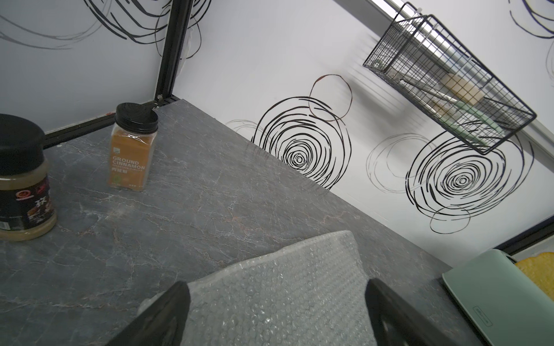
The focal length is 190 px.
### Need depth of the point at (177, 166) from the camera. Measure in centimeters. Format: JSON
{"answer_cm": 34.2}

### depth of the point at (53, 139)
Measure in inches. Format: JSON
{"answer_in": 10.2}

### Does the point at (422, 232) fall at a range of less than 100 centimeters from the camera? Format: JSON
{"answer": true}

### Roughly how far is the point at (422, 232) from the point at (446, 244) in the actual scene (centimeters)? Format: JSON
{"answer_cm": 10.4}

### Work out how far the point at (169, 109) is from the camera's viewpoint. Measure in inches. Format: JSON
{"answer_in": 17.7}

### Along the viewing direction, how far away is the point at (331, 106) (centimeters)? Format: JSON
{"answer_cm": 52.2}

